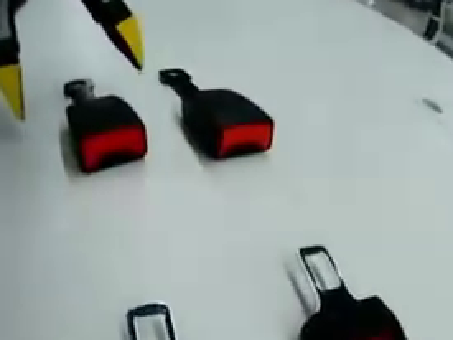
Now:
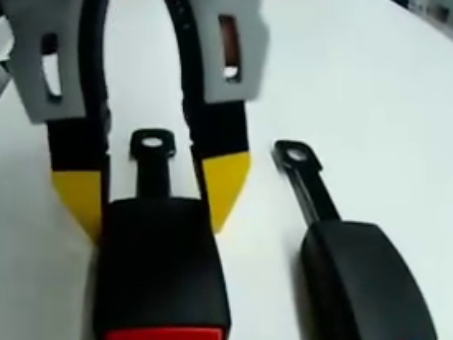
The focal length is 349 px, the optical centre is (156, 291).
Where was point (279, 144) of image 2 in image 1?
[161, 72]
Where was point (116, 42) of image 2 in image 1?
[39, 42]
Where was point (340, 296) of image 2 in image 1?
[203, 116]
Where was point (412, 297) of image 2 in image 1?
[251, 107]
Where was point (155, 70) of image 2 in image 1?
[73, 52]
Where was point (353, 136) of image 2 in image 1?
[218, 59]
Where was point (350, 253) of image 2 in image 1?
[207, 99]
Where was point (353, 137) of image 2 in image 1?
[218, 60]
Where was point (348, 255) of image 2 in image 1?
[206, 99]
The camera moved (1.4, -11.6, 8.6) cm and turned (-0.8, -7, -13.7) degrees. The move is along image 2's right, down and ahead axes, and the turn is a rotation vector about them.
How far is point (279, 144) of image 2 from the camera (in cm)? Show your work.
In image 1: (161, 72)
Lens distortion: too large to triangulate
Depth by eye ≈ 20.6 cm
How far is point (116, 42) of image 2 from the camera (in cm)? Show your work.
In image 1: (39, 42)
Lens distortion: too large to triangulate
Depth by eye ≈ 30.1 cm
